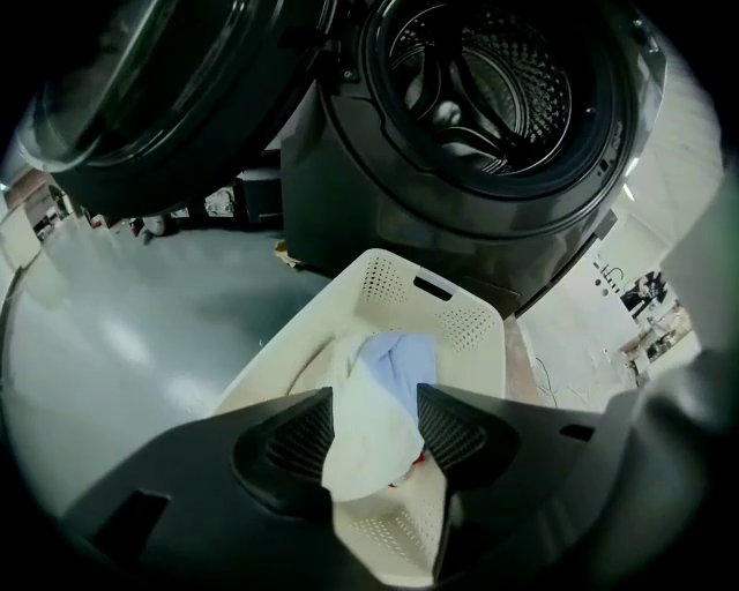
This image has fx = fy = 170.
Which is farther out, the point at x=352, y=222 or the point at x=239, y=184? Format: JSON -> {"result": "point at x=239, y=184"}
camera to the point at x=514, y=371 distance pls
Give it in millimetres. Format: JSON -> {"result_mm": 376}
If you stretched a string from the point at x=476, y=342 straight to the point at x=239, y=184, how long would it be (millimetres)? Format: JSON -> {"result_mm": 665}
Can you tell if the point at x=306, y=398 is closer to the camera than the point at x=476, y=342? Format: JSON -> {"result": true}
